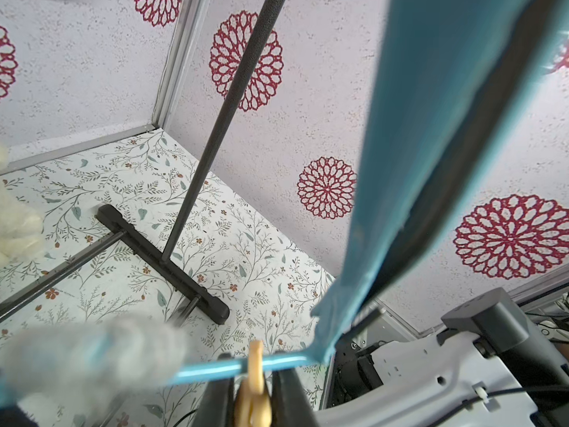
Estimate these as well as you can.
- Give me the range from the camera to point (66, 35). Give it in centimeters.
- approximately 45.0 cm
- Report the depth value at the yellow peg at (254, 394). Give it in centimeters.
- approximately 7.0 cm
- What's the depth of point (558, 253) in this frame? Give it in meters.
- approximately 0.651 m
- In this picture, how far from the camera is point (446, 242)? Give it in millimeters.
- approximately 716 mm
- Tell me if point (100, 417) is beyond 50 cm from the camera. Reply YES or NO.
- NO
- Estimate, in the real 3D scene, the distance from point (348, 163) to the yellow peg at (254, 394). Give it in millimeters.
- approximately 689 mm
